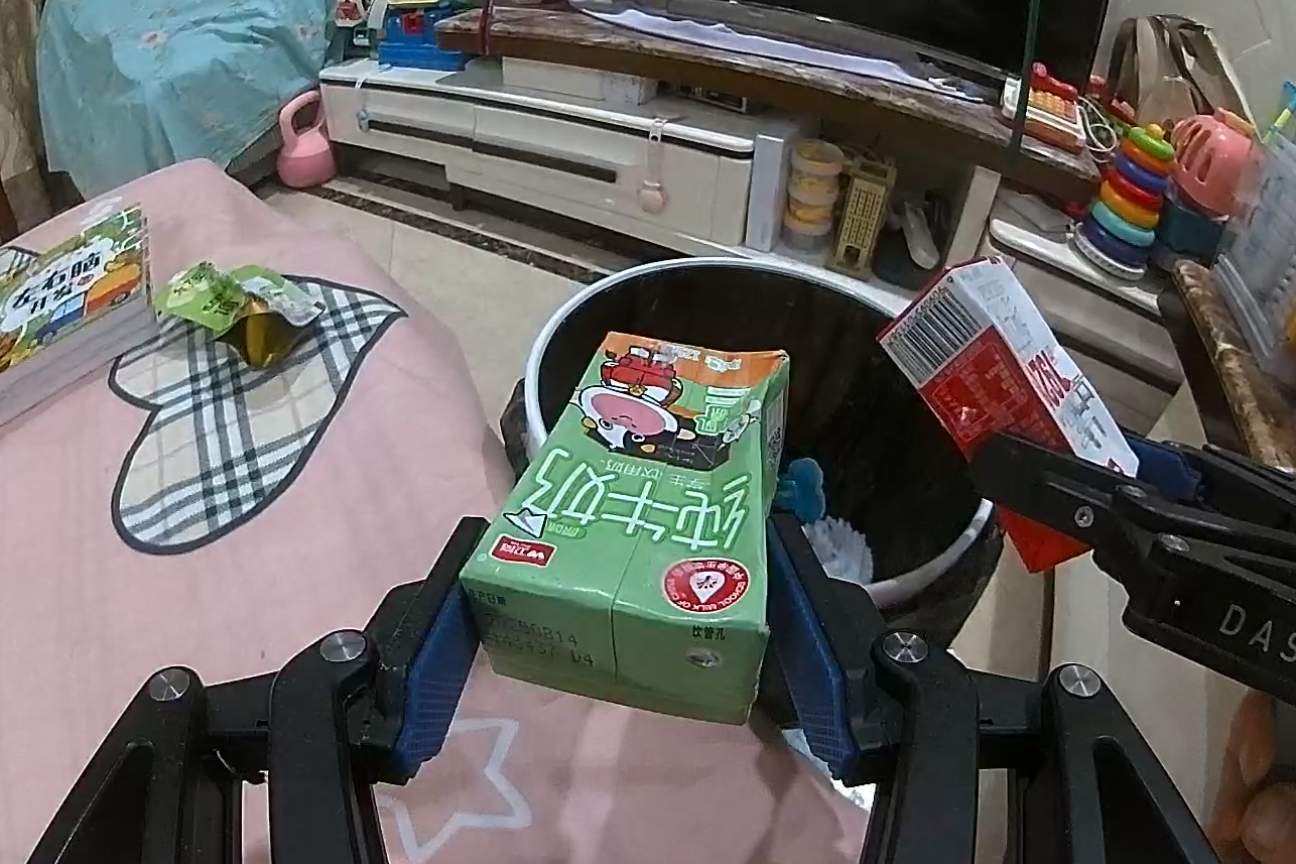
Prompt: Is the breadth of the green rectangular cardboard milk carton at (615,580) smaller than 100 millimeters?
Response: Yes

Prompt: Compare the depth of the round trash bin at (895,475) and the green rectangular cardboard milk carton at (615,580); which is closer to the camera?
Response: The green rectangular cardboard milk carton

